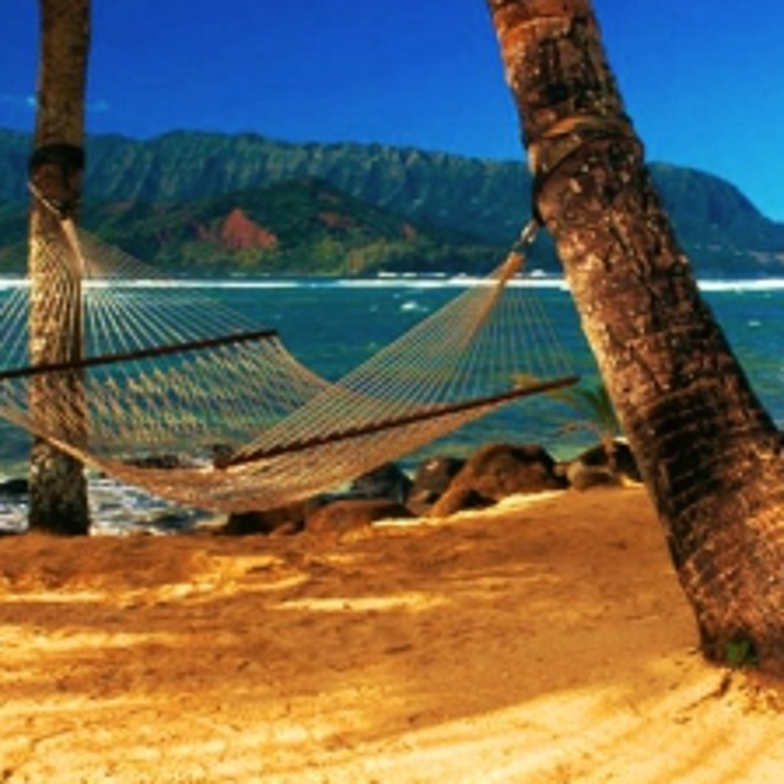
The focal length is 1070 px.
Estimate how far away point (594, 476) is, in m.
5.895
